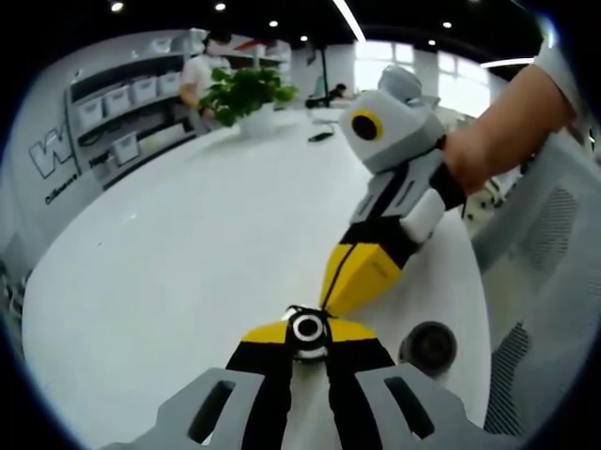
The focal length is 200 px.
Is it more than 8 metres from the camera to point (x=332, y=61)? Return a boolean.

False

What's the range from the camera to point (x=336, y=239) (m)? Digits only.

0.21

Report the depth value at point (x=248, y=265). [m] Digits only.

0.19

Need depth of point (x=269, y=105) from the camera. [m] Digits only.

0.63

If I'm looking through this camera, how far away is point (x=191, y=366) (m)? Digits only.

0.11

